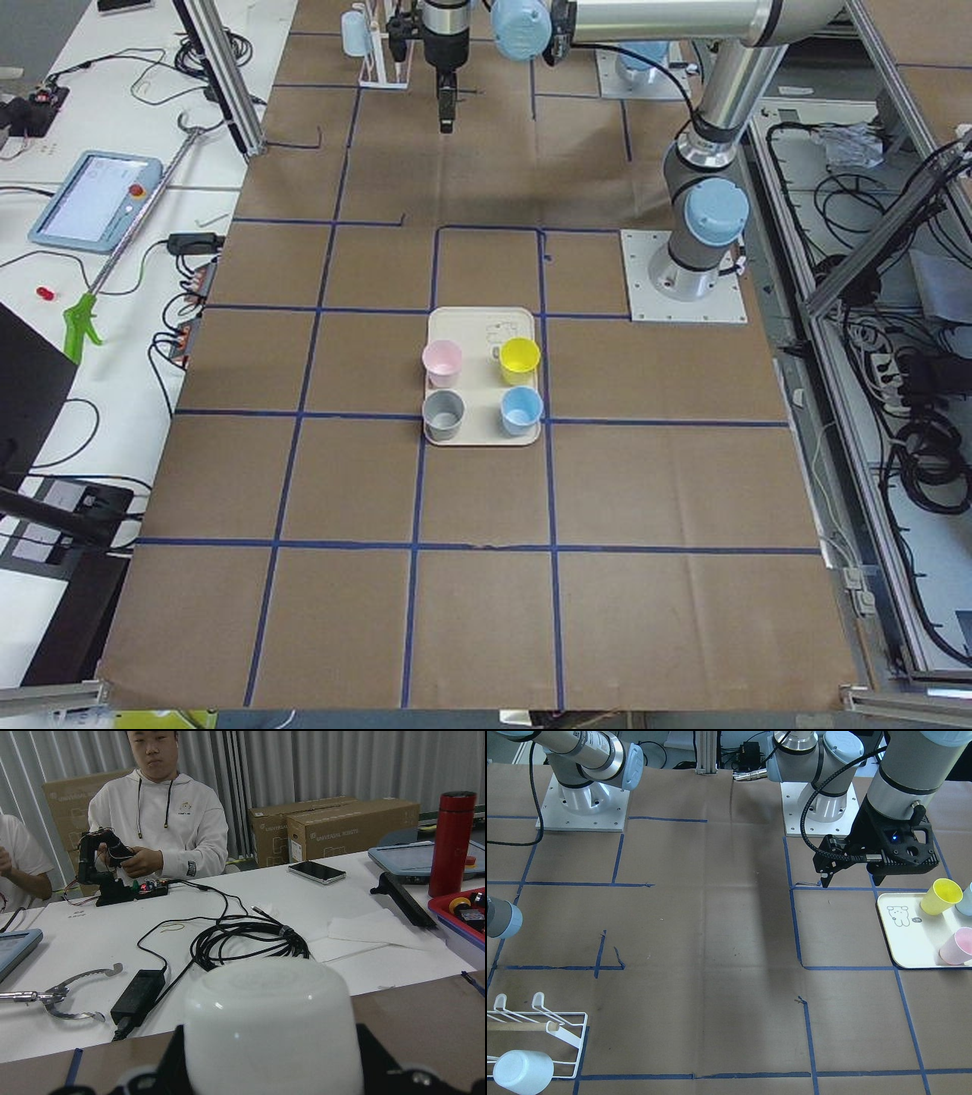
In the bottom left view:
In 3D, how far are the fingertips from the white cup @ <273, 1034>?
=> 6.1 cm
